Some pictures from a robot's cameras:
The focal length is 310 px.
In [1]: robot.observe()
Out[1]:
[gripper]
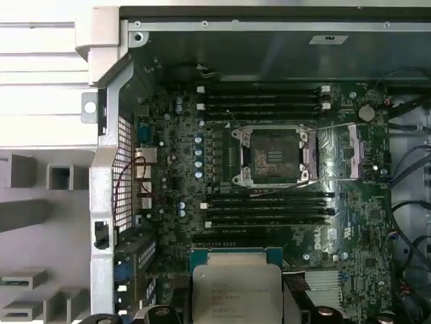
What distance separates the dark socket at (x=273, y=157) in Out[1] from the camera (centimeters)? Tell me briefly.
Approximately 37.8 centimetres.
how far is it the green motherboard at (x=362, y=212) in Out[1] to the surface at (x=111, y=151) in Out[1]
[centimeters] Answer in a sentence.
That's roughly 30.3 centimetres.
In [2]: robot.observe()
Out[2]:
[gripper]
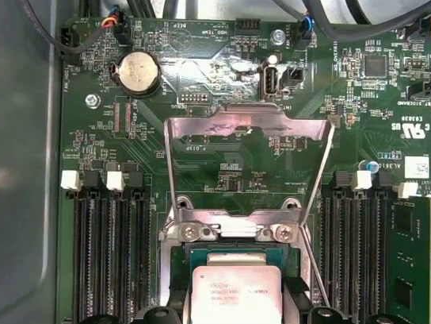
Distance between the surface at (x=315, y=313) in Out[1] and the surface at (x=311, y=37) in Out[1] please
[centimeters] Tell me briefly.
Around 23.2 centimetres, point to point.
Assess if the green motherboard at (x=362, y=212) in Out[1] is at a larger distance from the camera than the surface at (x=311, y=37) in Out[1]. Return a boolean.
true
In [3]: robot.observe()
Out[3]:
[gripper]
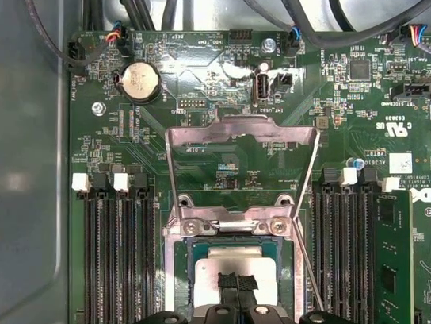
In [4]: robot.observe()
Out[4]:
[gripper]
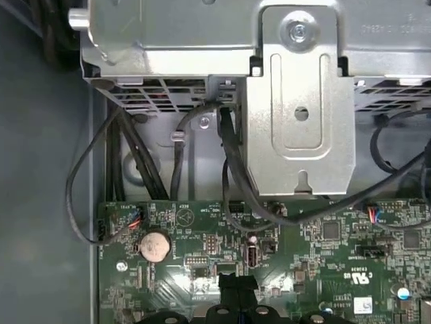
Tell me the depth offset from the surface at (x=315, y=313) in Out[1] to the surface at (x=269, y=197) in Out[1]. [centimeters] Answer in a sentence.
It's 26.8 centimetres farther away.
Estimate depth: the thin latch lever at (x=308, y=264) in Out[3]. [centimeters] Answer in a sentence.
It's 17.1 centimetres away.
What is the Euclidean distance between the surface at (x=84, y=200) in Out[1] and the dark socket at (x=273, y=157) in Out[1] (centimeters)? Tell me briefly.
23.9 centimetres or so.
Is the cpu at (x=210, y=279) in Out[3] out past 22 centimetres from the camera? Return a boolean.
false
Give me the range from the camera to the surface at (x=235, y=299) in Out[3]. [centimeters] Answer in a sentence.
Its depth is about 13.0 centimetres.
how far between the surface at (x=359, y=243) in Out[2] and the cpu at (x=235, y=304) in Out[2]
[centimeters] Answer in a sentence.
They're about 7.1 centimetres apart.
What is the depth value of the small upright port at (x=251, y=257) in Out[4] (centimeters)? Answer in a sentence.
I'd estimate 20.6 centimetres.
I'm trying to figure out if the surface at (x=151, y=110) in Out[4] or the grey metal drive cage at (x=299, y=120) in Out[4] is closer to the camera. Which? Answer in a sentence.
It's the grey metal drive cage at (x=299, y=120) in Out[4].
